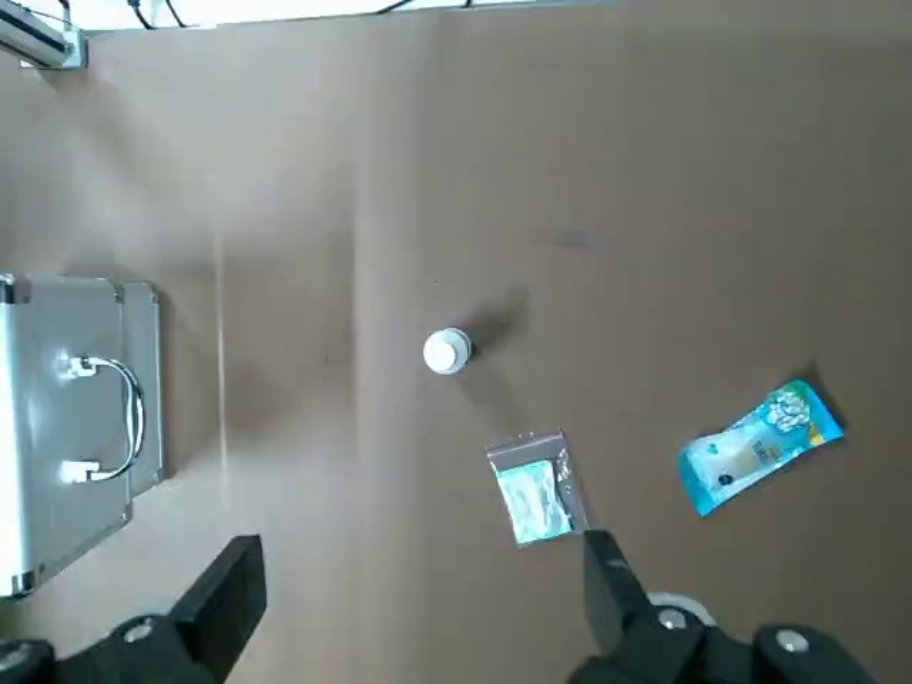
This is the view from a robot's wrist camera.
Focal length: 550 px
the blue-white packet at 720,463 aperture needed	2.6 in
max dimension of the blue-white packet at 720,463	6.6 in
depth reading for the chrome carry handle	21.4 in
